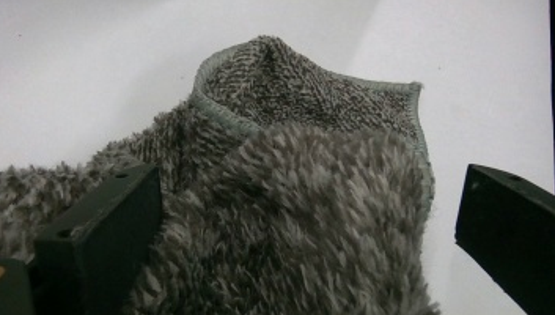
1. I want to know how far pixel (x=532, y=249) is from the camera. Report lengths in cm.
7.1
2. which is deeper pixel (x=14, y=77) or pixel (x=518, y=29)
pixel (x=518, y=29)
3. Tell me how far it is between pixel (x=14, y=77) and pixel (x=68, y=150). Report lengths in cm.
4.5
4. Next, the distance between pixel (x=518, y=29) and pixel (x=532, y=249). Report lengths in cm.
19.1
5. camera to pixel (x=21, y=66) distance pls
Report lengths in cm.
14.8
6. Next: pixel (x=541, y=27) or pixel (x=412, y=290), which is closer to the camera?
pixel (x=412, y=290)
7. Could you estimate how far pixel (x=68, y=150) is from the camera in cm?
13.4
